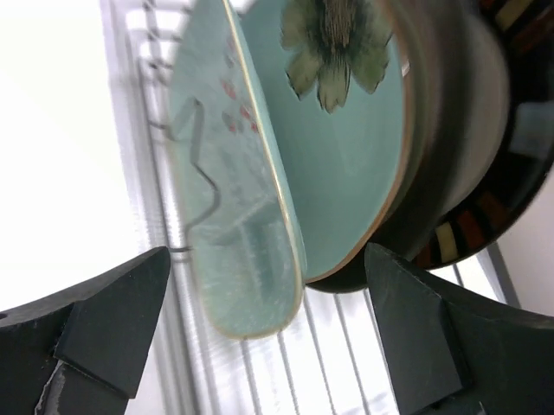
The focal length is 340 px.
> What's the z-distance of the flower from the camera (metres)? Answer in JSON.
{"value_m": 0.208}
